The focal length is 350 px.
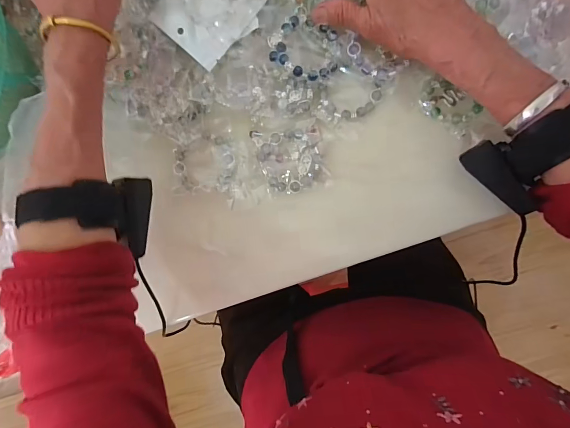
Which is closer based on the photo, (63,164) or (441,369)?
(63,164)

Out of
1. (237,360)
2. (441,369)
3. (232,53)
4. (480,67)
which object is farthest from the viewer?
(237,360)

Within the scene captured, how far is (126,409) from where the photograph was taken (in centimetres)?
20.8

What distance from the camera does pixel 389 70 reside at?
0.332 meters

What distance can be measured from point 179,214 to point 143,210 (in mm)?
57

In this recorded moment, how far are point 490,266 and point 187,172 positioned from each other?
1.099m

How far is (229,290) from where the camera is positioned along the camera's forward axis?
364 mm

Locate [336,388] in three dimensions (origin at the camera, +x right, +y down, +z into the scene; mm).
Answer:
(44, 149, 304)

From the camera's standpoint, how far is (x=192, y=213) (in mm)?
361

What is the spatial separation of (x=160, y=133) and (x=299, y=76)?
0.485 ft

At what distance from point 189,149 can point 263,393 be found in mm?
293

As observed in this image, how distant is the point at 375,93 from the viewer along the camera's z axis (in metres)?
0.343

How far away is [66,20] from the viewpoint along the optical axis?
0.824 ft

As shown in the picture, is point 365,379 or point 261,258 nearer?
point 365,379

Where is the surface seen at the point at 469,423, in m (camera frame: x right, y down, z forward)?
(0.122, 0.138, 0.234)

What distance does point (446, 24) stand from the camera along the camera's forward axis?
0.285 metres

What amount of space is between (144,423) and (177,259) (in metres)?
0.173

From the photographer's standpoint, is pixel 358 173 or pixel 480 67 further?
pixel 358 173

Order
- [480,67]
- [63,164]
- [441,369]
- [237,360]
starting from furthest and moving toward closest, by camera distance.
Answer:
[237,360] → [441,369] → [480,67] → [63,164]

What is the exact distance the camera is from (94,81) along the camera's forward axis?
0.862 feet

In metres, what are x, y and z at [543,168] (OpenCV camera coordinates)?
(0.195, -0.035, 0.268)

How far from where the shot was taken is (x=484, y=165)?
0.307 metres

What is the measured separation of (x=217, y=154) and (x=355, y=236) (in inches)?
6.42
